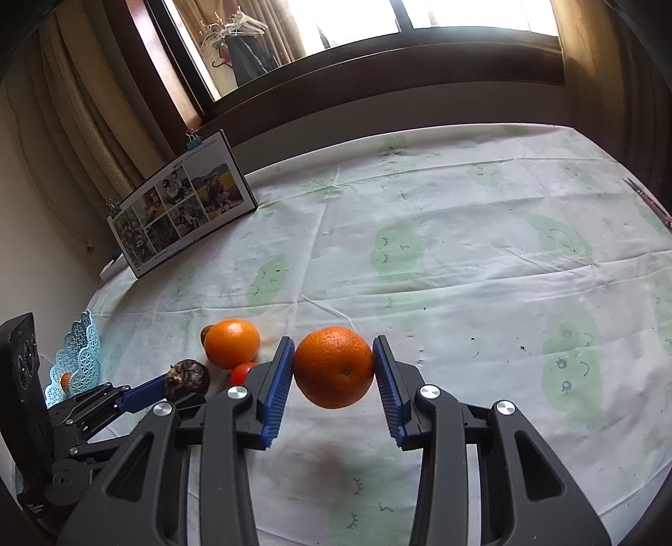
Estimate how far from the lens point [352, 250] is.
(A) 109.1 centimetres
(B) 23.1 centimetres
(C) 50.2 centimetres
(B)
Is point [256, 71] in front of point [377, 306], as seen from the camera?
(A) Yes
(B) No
(B)
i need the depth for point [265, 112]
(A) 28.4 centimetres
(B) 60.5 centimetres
(B)
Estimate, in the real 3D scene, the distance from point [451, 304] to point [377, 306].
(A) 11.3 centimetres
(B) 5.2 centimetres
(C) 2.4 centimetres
(B)
